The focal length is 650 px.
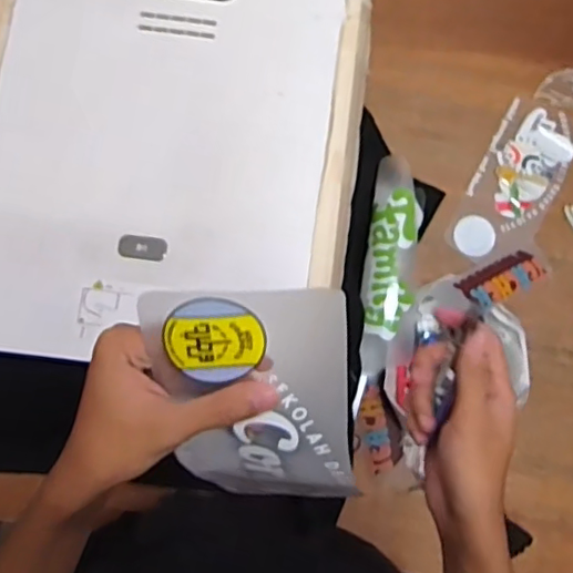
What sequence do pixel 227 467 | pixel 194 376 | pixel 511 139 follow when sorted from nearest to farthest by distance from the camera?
pixel 194 376
pixel 227 467
pixel 511 139

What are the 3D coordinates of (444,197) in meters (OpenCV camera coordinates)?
(0.209, -0.117, 0.865)

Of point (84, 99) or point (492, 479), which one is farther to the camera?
point (84, 99)

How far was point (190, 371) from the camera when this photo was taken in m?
0.35

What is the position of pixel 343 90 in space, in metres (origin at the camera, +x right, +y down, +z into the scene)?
(0.060, -0.210, 0.704)

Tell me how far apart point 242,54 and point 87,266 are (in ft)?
0.91

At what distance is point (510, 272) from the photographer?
820mm

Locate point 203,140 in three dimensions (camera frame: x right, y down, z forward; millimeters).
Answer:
(-87, -153, 687)

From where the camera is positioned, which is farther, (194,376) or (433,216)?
(433,216)

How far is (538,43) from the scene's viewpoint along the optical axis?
0.91 meters

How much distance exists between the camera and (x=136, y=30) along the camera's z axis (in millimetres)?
704

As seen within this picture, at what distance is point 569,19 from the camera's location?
91.7 cm

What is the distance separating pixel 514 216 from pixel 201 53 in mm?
452

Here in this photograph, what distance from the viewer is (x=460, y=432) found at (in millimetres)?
431

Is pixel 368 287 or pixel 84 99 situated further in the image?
pixel 368 287

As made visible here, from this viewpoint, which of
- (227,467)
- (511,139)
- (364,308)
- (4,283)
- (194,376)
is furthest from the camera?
(511,139)

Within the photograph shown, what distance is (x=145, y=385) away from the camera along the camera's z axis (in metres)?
0.35

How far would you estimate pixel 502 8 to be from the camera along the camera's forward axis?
3.054ft

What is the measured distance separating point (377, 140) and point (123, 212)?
34.3 centimetres

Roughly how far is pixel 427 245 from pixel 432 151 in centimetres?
12.7

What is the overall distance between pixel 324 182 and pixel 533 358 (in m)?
0.37

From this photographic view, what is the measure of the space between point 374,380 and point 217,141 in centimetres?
34.0

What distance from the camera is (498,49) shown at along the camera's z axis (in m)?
0.91
